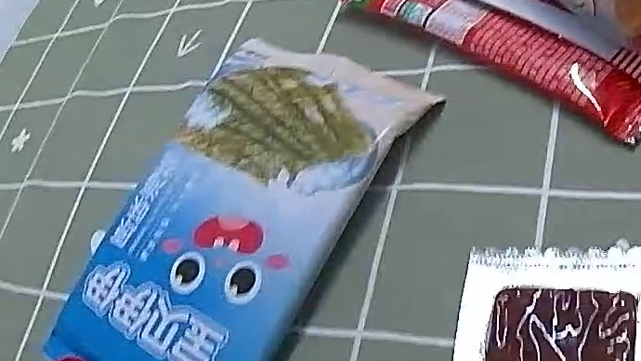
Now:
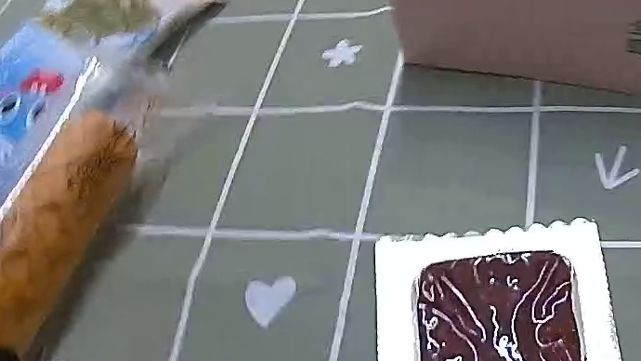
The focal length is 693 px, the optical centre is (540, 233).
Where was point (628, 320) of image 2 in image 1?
out of view
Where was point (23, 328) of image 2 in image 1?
out of view
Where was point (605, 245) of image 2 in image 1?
out of view
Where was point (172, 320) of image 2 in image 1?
out of view
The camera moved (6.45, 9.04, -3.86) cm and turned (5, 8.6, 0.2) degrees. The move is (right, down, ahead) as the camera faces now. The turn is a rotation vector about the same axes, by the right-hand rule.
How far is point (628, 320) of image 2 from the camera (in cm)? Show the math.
In image 1: out of view, so can't triangulate
Estimated depth ≈ 17.8 cm
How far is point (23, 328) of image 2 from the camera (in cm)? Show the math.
In image 1: out of view, so can't triangulate
Estimated depth ≈ 15.9 cm
